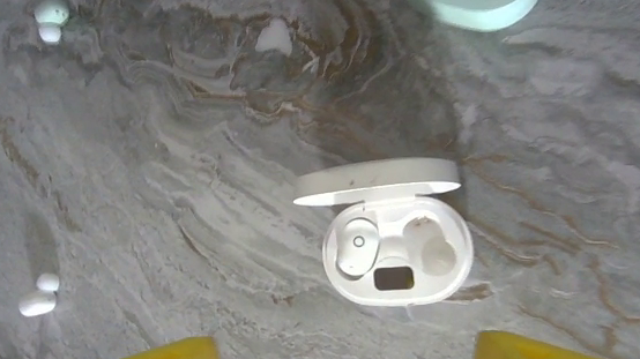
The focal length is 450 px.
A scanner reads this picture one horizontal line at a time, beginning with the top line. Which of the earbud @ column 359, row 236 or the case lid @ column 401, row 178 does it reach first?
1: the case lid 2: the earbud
1
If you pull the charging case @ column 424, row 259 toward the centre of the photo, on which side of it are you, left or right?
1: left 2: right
1
